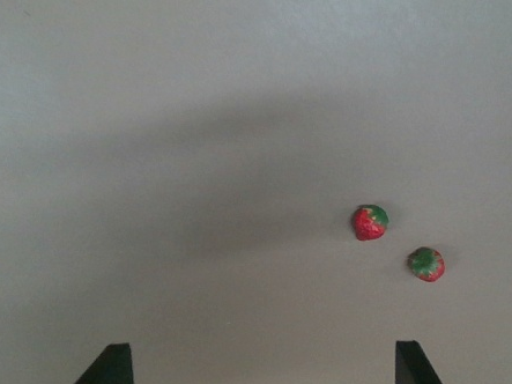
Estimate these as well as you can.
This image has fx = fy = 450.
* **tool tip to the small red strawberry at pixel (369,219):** 277 millimeters
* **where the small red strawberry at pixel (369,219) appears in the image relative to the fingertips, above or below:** above
